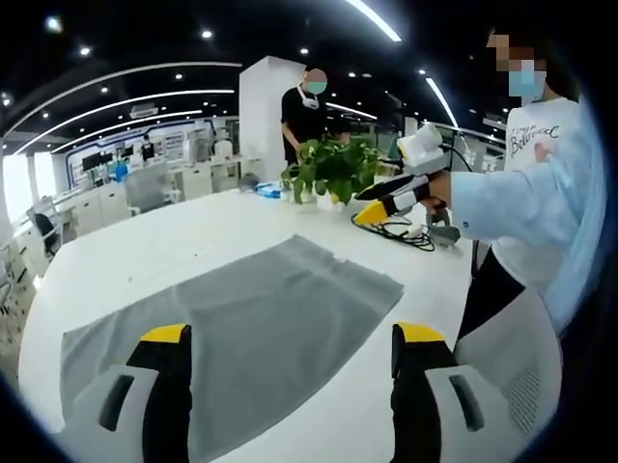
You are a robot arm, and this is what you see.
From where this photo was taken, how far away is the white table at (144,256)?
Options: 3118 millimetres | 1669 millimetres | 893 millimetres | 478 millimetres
478 millimetres
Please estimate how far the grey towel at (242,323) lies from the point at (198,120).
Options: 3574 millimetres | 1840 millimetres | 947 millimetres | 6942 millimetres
6942 millimetres
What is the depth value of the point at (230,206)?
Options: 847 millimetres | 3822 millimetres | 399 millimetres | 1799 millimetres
847 millimetres
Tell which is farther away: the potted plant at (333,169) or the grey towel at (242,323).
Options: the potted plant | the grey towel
the potted plant
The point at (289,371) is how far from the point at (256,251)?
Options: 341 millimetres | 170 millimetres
341 millimetres
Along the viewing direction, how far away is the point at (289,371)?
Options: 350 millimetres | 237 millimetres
237 millimetres
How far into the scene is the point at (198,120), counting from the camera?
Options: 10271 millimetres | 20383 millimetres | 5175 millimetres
5175 millimetres
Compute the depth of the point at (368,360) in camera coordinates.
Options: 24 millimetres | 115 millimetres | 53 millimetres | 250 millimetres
250 millimetres
